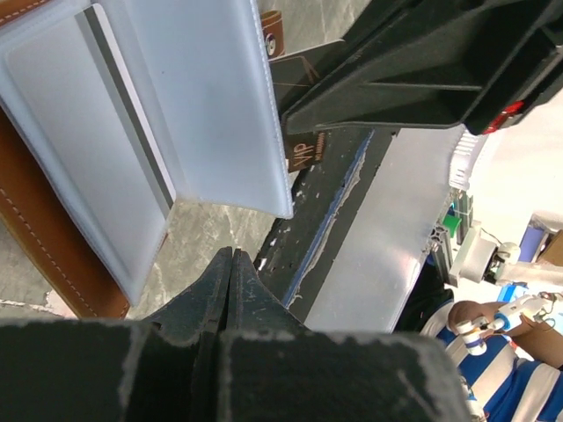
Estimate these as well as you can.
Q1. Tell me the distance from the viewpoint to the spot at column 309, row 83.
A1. approx. 15.5 centimetres

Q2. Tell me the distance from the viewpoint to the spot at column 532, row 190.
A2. approx. 184.5 centimetres

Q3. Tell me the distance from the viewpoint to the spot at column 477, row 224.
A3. approx. 97.2 centimetres

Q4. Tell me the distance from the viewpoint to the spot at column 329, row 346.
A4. approx. 3.3 centimetres

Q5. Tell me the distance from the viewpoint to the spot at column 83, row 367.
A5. approx. 3.0 centimetres

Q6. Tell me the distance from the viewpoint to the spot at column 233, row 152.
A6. approx. 14.3 centimetres

